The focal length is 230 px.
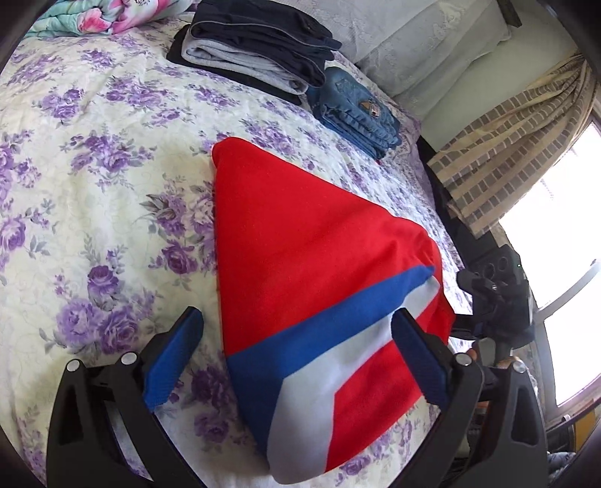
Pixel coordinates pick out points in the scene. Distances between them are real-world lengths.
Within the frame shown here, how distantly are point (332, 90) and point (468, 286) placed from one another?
0.443 metres

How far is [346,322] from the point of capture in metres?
0.107

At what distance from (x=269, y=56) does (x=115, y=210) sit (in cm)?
33.8

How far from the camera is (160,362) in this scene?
6.2cm

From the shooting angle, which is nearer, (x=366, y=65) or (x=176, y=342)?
(x=176, y=342)

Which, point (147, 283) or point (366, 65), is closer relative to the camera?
point (147, 283)

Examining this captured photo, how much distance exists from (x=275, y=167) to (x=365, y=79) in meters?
0.800

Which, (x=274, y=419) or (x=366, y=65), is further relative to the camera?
(x=366, y=65)

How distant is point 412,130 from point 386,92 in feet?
0.640

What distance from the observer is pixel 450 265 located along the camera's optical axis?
0.492m

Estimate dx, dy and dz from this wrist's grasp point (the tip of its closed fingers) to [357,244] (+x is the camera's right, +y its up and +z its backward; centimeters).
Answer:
(3.7, 3.6, -0.6)

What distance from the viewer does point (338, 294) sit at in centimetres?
11.6

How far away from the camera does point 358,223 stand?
0.145 meters

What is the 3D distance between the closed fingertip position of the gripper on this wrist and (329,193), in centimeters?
7.7

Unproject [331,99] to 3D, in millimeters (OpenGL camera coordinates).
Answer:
(69, 296, -393)

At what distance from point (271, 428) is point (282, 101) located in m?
0.426

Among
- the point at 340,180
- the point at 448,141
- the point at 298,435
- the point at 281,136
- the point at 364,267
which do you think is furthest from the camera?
the point at 448,141

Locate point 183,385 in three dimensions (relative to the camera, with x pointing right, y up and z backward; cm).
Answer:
(-4.9, -5.9, -7.6)

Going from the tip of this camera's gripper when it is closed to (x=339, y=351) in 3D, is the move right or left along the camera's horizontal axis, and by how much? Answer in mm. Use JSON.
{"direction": "right", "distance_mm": 20}

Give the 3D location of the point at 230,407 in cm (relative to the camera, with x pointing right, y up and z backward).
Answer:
(-3.0, -7.3, -8.3)

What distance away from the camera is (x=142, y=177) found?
11.4 cm

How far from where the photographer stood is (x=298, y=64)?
30.0cm

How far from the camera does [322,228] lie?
131mm

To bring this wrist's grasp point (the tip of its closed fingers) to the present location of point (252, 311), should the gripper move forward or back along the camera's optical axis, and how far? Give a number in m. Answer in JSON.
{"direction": "back", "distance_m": 0.031}

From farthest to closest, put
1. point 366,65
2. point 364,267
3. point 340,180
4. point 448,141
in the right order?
1. point 448,141
2. point 366,65
3. point 340,180
4. point 364,267

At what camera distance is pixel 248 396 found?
0.084 m

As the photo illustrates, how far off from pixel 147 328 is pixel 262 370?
0.175 feet
